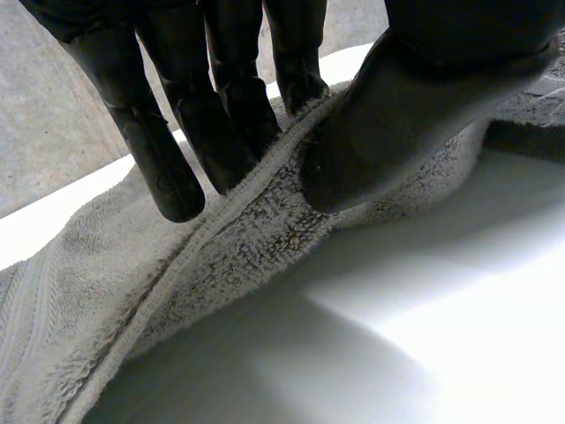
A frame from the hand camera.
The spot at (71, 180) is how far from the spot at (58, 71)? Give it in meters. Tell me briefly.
About 0.173m, straight-line.
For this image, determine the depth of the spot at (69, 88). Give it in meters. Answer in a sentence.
The spot at (69, 88) sits about 0.559m away.
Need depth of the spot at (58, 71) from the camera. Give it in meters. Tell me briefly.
0.545m from the camera.
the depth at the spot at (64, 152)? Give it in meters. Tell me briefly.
0.570m from the camera.
